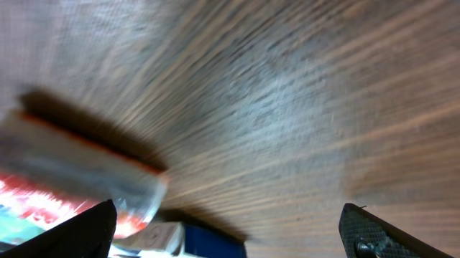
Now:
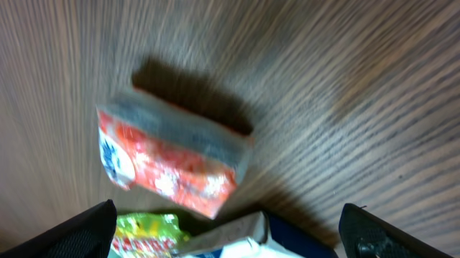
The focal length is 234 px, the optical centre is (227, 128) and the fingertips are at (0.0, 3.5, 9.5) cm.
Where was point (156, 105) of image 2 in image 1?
[53, 141]
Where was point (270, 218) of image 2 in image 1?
[187, 229]
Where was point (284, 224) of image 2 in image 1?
[200, 230]
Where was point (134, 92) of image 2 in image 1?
[19, 120]
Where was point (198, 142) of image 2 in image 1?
[104, 189]
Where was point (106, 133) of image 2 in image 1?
out of view
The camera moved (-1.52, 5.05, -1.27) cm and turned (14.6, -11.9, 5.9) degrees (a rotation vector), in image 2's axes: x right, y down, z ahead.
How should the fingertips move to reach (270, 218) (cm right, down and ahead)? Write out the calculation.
In image 1: (187, 229)
Lens distortion: small
Corrected for the turn = (187, 229) rotated by (-14.6, 11.9, -5.9) degrees = (249, 311)
Disparity in y = 311 - 218 = 93 px
Pixels from centre = 311 - 128 = 183 px
Depth = (focal length * move down - pixels from centre * move ahead) / disparity = (234 * 5.05 - 183 * (-1.27)) / 93 = (1181.7 - (-232.41)) / 93 = 1414.11 / 93 = 15.2 cm
Right of the camera = (x - centre x) * depth / focal length = (270 - 227) * 15.2 / 234 = 2.8 cm
Down from the camera = (y - centre y) * depth / focal length = (218 - 128) * 15.2 / 234 = 5.8 cm
From the fingertips = (right, down, depth) - fingertips = (2.8, 5.8, 15.2) - (0.0, 3.5, 9.5) = (2.8, 2.3, 5.7) cm
Between the fingers? no
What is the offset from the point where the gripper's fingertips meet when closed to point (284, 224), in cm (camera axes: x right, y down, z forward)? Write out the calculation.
In image 1: (200, 230)
Lens distortion: small
Corrected for the turn = (200, 230) rotated by (-14.6, 11.9, -5.9) degrees = (264, 312)
Disparity in y = 312 - 224 = 88 px
Pixels from centre = 312 - 128 = 184 px
Depth = (focal length * move down - pixels from centre * move ahead) / disparity = (234 * 5.05 - 184 * (-1.27)) / 88 = (1181.7 - (-233.68)) / 88 = 1415.38 / 88 = 16.1 cm
Right of the camera = (x - centre x) * depth / focal length = (284 - 227) * 16.1 / 234 = 3.9 cm
Down from the camera = (y - centre y) * depth / focal length = (224 - 128) * 16.1 / 234 = 6.6 cm
From the fingertips = (right, down, depth) - fingertips = (3.9, 6.6, 16.1) - (0.0, 3.5, 9.5) = (3.9, 3.1, 6.6) cm
Between the fingers? no
